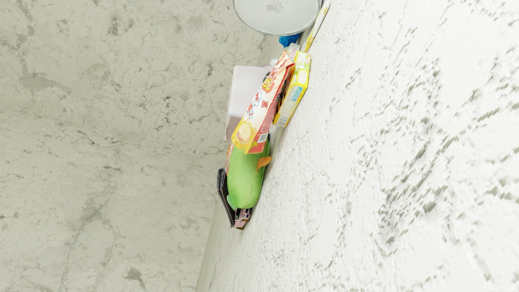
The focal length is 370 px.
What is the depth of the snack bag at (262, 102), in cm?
74.5
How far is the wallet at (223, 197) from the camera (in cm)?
92.6
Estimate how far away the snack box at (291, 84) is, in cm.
74.6
